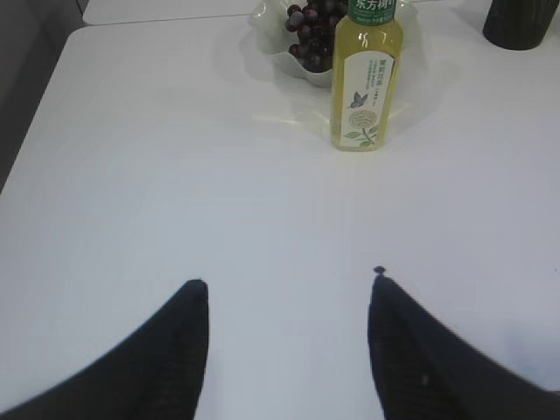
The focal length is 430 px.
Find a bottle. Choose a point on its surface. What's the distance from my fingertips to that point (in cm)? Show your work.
Where the fingertips would meet: pixel (288, 308), depth ≈ 12.0 cm
Bottle: pixel (367, 73), depth ≈ 40.3 cm
Forward = object depth - fingertip depth = 40.3 - 12.0 = 28.3 cm
Right of the fingertips ≈ 7.9 cm
Down from the fingertips ≈ -14.5 cm
Distance = sqrt(forward^2 + right^2 + down^2) = sqrt(28.3^2 + 7.9^2 + (-14.5)^2) = 32.8 cm
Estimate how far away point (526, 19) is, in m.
0.56
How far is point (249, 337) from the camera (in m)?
0.36
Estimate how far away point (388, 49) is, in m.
0.39
